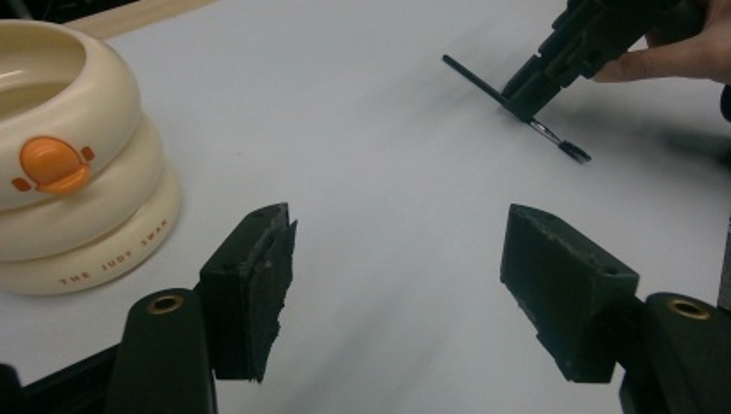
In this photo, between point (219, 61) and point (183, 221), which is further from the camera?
point (219, 61)

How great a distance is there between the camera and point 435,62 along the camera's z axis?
363 mm

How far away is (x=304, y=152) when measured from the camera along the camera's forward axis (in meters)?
0.27

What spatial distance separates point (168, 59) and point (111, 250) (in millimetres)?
218

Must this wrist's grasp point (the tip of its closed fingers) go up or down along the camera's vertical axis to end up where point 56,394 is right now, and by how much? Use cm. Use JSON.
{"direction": "down", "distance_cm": 2.2}

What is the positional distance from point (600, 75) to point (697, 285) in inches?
6.02

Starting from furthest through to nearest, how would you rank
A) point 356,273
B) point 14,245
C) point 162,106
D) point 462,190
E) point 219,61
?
point 219,61 → point 162,106 → point 462,190 → point 356,273 → point 14,245

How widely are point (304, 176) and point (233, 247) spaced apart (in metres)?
0.18

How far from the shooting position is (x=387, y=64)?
1.157ft

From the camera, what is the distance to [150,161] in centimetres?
18.4

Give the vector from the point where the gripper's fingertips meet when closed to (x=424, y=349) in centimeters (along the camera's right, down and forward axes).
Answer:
(2.1, 6.6, 7.9)

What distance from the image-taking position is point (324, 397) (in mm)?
175

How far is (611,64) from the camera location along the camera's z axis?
26.0cm

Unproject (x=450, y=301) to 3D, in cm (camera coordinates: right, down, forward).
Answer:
(4.8, 5.3, 21.1)

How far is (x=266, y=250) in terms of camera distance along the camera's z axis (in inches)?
3.22

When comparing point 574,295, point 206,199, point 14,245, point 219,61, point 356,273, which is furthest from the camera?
point 219,61

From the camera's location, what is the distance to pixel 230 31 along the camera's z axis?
36.5 centimetres

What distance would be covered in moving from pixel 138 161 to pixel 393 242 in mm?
143

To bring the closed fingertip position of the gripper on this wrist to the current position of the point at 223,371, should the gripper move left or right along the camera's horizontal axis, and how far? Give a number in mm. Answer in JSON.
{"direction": "left", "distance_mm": 37}

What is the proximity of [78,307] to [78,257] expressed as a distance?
0.113 ft

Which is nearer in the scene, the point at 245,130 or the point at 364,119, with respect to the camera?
the point at 245,130

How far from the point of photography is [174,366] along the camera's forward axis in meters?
0.05

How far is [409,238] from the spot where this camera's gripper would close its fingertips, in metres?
0.12

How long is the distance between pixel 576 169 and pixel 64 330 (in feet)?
1.11

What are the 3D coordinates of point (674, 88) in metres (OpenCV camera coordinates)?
(0.310, -0.119, 0.372)

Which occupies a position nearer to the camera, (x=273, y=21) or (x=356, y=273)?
(x=356, y=273)

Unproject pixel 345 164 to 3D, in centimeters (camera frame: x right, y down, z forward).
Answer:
(-1.4, -3.0, 26.8)
